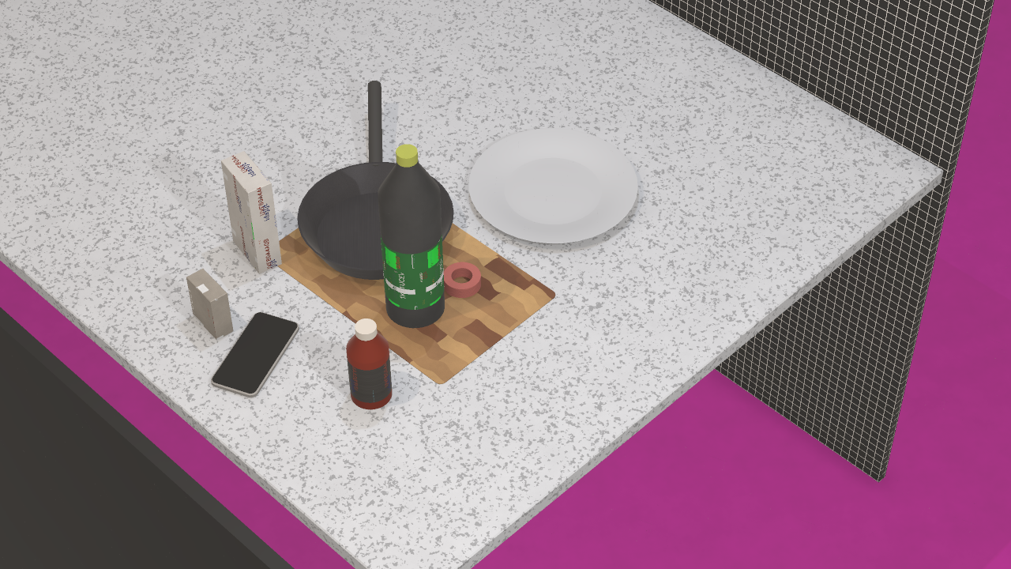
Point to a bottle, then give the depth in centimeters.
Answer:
[369, 367], 258.3 centimeters

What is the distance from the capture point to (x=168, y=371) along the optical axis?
8.857 ft

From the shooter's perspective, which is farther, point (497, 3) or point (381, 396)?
point (497, 3)

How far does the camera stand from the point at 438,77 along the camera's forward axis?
3.16m

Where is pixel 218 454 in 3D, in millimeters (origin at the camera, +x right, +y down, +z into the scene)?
(-558, 329, 3618)

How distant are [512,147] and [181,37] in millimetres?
649

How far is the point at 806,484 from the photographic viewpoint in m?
3.56

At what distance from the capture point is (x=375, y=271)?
278.2 cm

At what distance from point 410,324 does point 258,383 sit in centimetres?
24.2

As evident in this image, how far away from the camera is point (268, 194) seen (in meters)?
2.74

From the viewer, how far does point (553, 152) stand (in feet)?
9.89

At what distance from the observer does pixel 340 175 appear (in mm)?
2931

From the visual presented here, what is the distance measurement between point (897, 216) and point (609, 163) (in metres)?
0.46

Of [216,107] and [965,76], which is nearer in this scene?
[965,76]

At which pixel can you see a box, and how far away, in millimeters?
(209, 303), 2688 millimeters

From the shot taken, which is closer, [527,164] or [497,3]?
[527,164]

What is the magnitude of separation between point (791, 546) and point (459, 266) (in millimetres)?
1018

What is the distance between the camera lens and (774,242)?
9.448ft

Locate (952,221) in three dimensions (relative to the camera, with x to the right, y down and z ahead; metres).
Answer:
(0.973, -0.137, 4.060)
